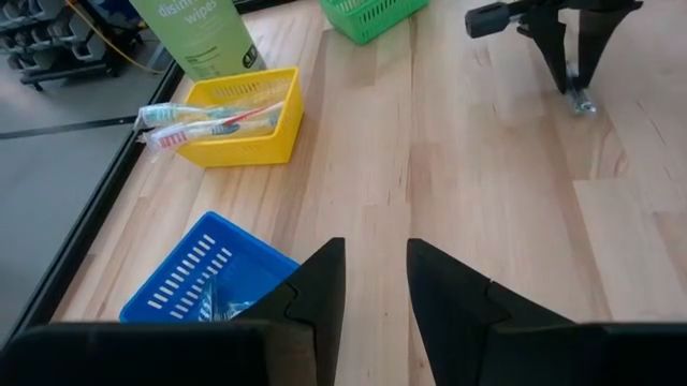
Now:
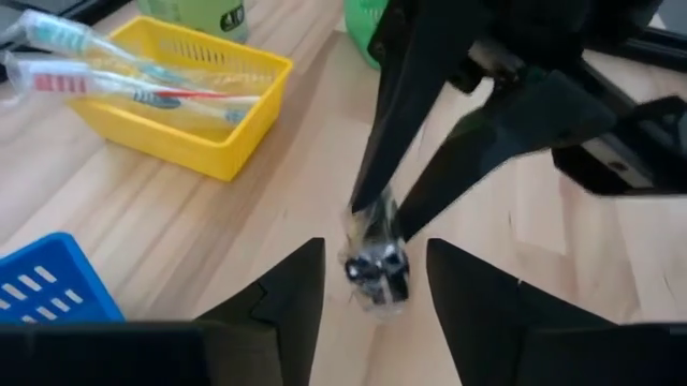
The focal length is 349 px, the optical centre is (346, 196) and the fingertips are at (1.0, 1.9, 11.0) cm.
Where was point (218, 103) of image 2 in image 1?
[261, 115]
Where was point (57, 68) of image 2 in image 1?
[168, 131]
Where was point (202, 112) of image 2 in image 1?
[254, 125]
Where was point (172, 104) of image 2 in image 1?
[234, 128]
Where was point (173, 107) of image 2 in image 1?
[236, 130]
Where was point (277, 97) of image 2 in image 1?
[296, 94]
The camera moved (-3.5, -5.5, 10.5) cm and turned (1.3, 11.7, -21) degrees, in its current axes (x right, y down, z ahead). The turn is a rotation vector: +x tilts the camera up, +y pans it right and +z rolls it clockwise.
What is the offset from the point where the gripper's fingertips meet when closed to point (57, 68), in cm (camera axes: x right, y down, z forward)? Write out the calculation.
Match in image 1: (168, 131)
Lens distortion: small
Without the rotation = (168, 131) rotated by (-1.3, -11.7, 21) degrees = (110, 51)
Parallax in x = 110 − 57 = 53 px
Pixels from centre = 110 − 346 = -236 px
Depth = (focal length × move right − pixels from centre × move ahead) ÷ parallax = (349 × (-3.5) − (-236) × 10.5) ÷ 53 = (-1221.5 − (-2478)) ÷ 53 = 1256.5 ÷ 53 = 23.7 cm
Right of the camera ≈ -19.9 cm
Down from the camera ≈ -8.9 cm
Offset = (right, down, depth) − fingertips = (-19.9, -8.9, 23.7) − (1.0, 1.9, 11.0) = (-20.9, -10.8, 12.7) cm
Between the fingers? no
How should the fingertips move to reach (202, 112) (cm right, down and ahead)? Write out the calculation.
Match in image 1: (254, 125)
Lens distortion: small
Without the rotation = (254, 125) rotated by (-1.3, -11.7, 21) degrees = (208, 85)
Parallax in y = 85 − 112 = -27 px
Pixels from centre = 85 − 196 = -111 px
Depth = (focal length × move down − pixels from centre × move ahead) ÷ parallax = (349 × (-5.5) − (-111) × 10.5) ÷ (-27) = (-1919.5 − (-1165.5)) ÷ (-27) = -754 ÷ (-27) = 27.9 cm
Right of the camera ≈ -11.6 cm
Down from the camera ≈ -6.8 cm
Offset = (right, down, depth) − fingertips = (-11.6, -6.8, 27.9) − (1.0, 1.9, 11.0) = (-12.6, -8.7, 16.9) cm
Between the fingers? no
